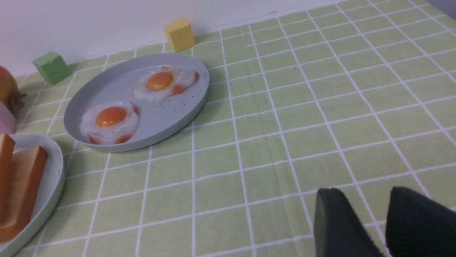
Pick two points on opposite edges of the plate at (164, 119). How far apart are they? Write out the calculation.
Physical size ≈ 18.3 cm
Edges: (68, 133), (208, 72)
Apparent size = sqrt((208 - 68)^2 + (133 - 72)^2) = 153 px
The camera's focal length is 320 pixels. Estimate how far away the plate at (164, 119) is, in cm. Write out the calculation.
Distance = focal length * physical size / apparent size = 320 * 18.3 / 153 = 38.3 cm
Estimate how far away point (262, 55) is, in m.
0.458
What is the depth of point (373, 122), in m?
0.326
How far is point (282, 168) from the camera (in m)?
0.304
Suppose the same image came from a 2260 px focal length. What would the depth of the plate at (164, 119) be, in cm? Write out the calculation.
Distance = focal length * physical size / apparent size = 2260 * 18.3 / 153 = 270.3 cm
